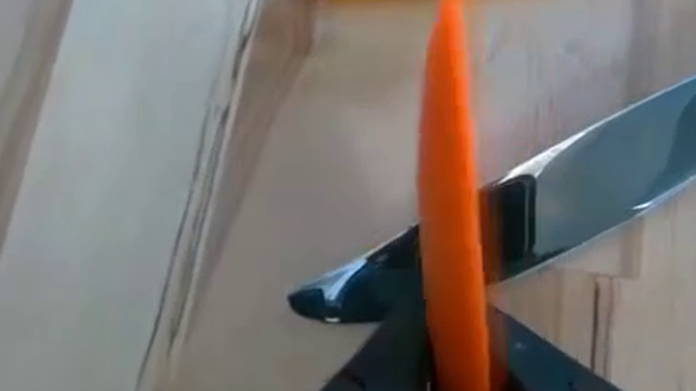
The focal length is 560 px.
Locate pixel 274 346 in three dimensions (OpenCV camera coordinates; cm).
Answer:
(-1.5, 3.1, 11.4)

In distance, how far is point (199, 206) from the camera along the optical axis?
122 mm

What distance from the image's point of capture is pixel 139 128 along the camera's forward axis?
0.127 meters

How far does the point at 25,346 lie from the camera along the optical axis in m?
0.120

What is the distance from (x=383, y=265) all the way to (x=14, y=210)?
3.17 inches

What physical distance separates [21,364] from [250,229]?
54 millimetres

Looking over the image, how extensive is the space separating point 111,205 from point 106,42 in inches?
1.49

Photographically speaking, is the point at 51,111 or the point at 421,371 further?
the point at 51,111

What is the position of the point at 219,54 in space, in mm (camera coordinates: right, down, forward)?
(-28, -31, 129)

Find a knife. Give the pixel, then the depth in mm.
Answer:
(644, 154), 114 mm

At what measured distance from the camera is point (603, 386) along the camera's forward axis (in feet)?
0.211

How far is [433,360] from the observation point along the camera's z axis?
0.295 ft

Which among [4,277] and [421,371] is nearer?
[421,371]

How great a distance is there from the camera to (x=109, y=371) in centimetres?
11.7

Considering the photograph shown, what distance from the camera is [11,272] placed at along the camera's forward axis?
0.405 ft

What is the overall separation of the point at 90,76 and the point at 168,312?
0.184ft

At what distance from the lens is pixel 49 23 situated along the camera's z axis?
13.5 centimetres

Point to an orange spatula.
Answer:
[449,258]
